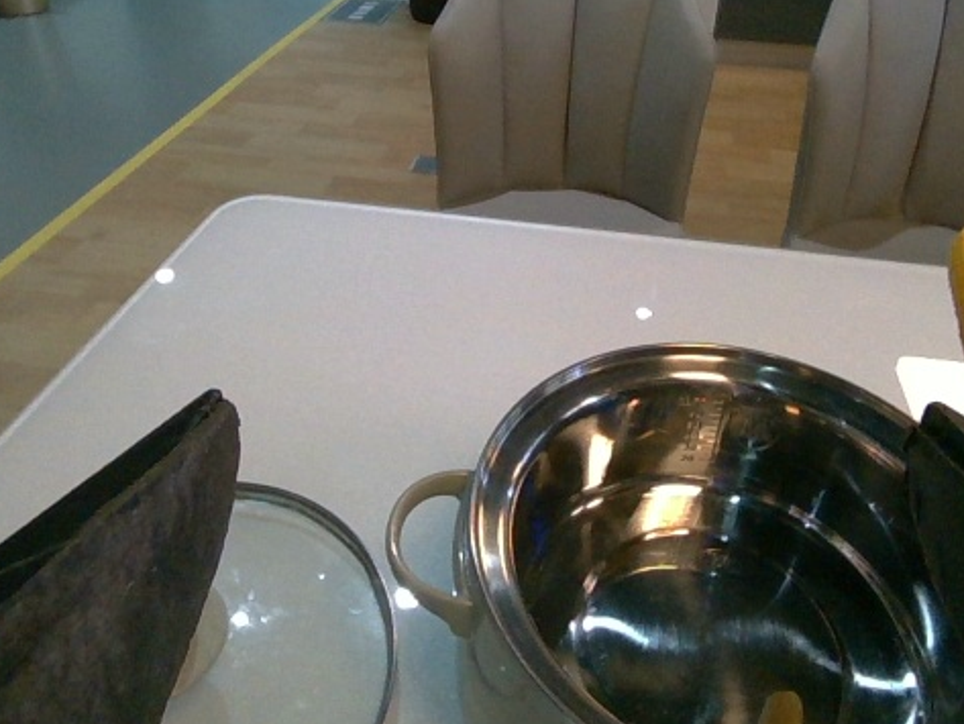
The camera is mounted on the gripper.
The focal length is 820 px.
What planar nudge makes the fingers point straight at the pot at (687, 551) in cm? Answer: Shift it 9.6 centimeters right and 28.8 centimeters down.
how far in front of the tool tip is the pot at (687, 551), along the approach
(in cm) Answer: That'd be 21.9 centimeters.
